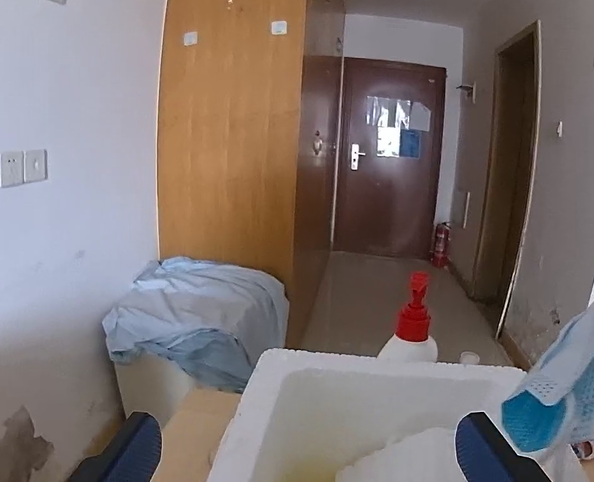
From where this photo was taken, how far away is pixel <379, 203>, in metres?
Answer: 3.937 metres
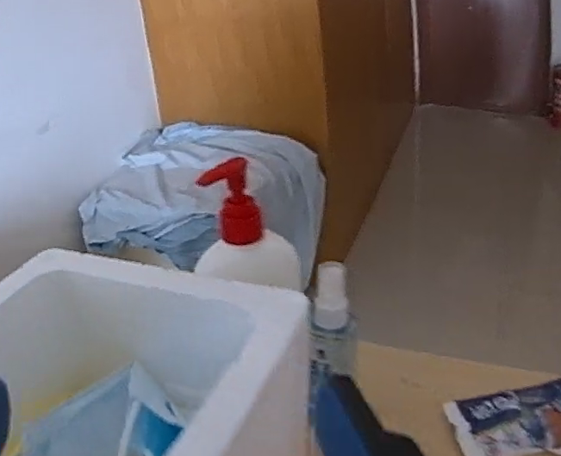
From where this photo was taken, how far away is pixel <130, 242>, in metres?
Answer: 1.325 metres
